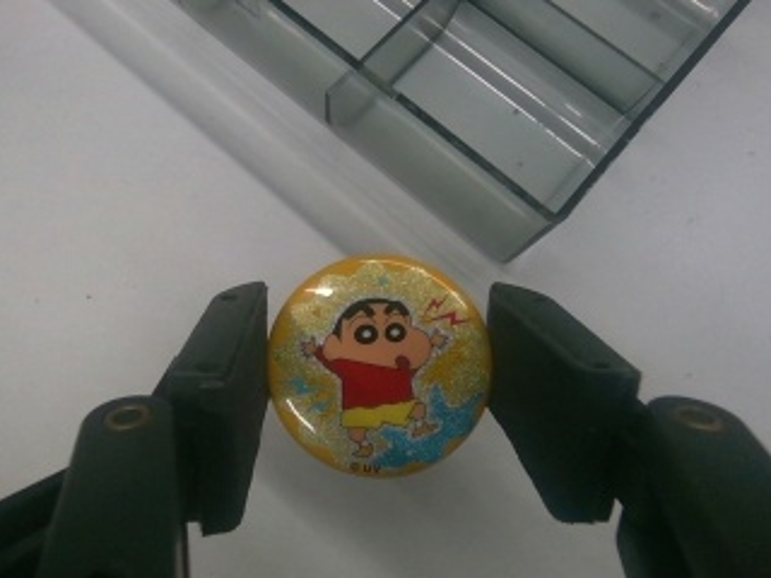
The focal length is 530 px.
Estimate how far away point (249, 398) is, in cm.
7.7
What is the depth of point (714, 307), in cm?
14.5
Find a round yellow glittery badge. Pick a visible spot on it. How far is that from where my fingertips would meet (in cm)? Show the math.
Where the fingertips would meet: at (361, 319), depth ~ 11.2 cm
Round yellow glittery badge: at (379, 350), depth ~ 8.4 cm
Forward = object depth - fingertip depth = 8.4 - 11.2 = -2.8 cm
Right of the fingertips ~ 0.1 cm
Down from the fingertips ~ 0.3 cm
Total distance = sqrt(forward**2 + right**2 + down**2) = sqrt((-2.8)**2 + 0.1**2 + 0.3**2) = 2.8 cm
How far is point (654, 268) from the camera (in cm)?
14.7
